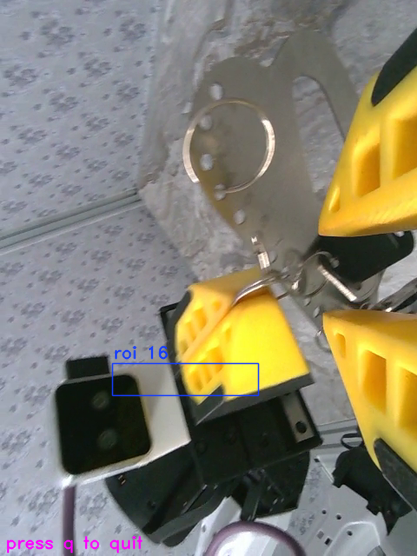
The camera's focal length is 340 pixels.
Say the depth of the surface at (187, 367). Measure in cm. 15.5 centimetres.
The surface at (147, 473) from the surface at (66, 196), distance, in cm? 74.6 centimetres.
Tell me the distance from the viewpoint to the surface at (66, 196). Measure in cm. 81.9 centimetres.
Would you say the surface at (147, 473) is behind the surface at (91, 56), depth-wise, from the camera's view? No.
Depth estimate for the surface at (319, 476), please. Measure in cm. 74.0 centimetres.
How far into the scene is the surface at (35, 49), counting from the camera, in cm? 51.6 centimetres.
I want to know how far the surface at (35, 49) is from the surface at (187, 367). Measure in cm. 59.1 centimetres.
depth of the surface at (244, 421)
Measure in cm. 16.9 centimetres.
